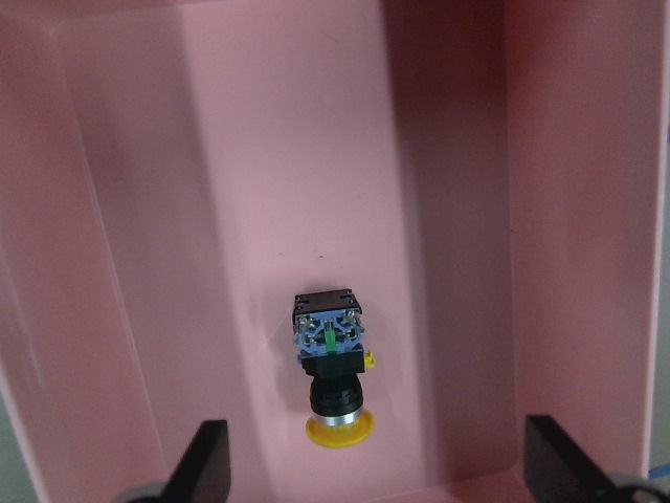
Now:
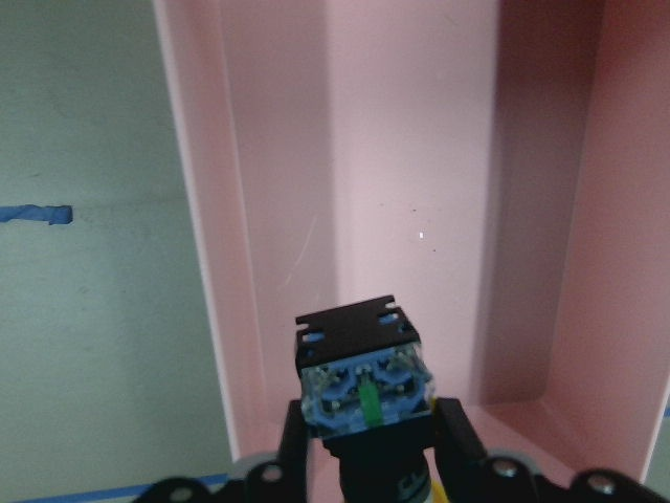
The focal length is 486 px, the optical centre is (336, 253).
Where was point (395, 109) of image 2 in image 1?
[280, 141]
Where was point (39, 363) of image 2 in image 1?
out of view
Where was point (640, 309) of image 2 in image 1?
[596, 353]
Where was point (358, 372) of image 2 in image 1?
moved
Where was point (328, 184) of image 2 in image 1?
[213, 235]
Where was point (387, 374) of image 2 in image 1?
moved
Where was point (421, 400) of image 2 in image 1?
moved
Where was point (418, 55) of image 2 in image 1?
[298, 78]
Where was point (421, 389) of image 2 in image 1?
moved
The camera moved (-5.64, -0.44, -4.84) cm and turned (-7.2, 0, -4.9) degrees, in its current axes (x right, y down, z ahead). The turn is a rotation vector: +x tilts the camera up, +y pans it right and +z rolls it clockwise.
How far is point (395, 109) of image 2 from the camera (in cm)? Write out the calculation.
Same point in image 1: (280, 141)
Lens distortion: small
With the camera's turn undone = (280, 141) rotated by (7.2, 0, 4.9) degrees = (291, 70)
Parallax in x = 291 - 395 = -104 px
Pixels from centre = 291 - 336 = -45 px
Depth = (focal length * move right - pixels from centre * move ahead) / parallax = (486 * (-5.64) - (-45) * (-4.84)) / (-104) = (-2741.04 - 217.8) / (-104) = -2958.84 / (-104) = 28.5 cm
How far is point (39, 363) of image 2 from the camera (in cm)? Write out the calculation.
Same point in image 1: out of view, so can't triangulate
Depth by eye: about 33.1 cm
